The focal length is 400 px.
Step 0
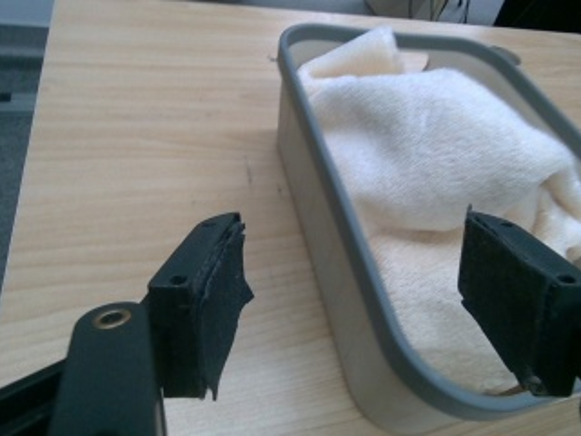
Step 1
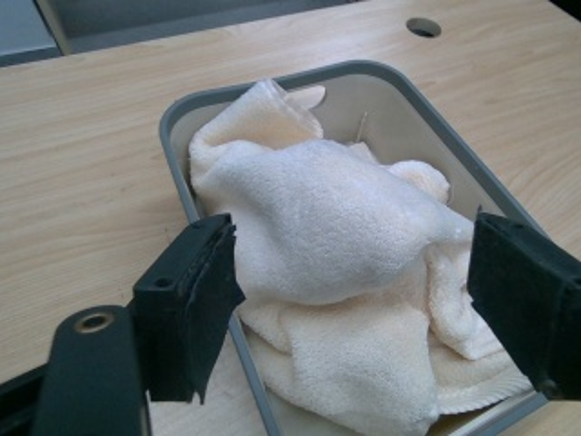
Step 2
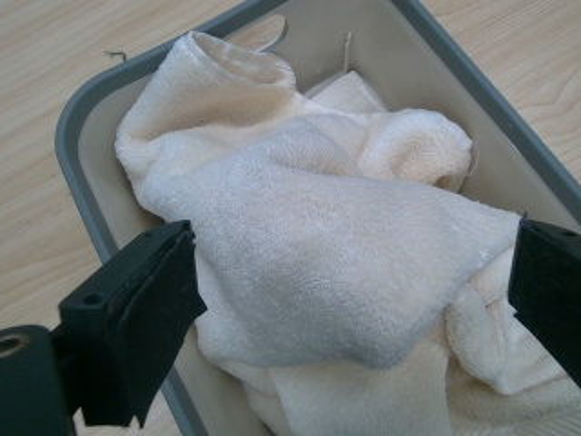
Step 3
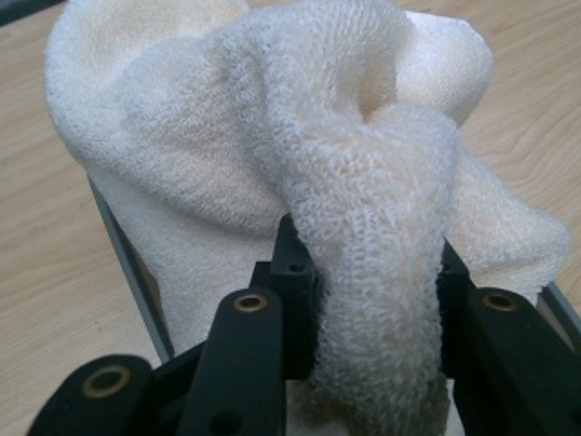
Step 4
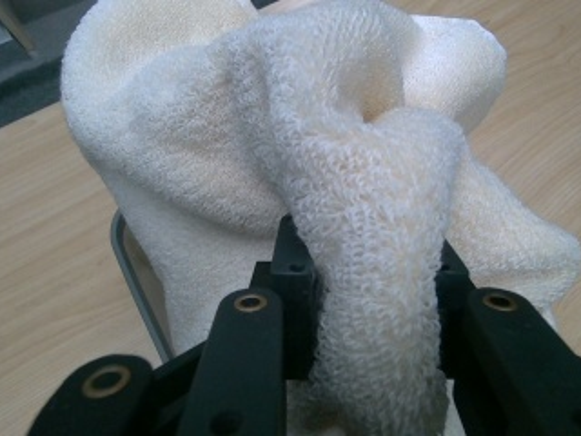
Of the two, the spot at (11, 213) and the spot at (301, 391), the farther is the spot at (11, 213).
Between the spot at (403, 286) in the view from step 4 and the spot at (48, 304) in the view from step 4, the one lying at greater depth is the spot at (48, 304) in the view from step 4.
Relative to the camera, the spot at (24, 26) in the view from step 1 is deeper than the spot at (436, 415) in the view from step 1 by one thousand eleven millimetres.
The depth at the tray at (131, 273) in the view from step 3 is two hundred eleven millimetres.
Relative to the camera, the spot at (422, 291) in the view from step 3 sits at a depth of seventy-two millimetres.
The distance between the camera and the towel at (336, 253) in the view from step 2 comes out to one hundred thirty-four millimetres.
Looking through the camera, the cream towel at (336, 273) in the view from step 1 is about two hundred two millimetres away.
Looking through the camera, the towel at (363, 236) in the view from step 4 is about seventy-four millimetres away.
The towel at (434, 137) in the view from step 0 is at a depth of one hundred ninety-four millimetres.
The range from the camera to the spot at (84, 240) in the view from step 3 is three hundred thirteen millimetres.
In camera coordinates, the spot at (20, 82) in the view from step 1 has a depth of four hundred sixteen millimetres.
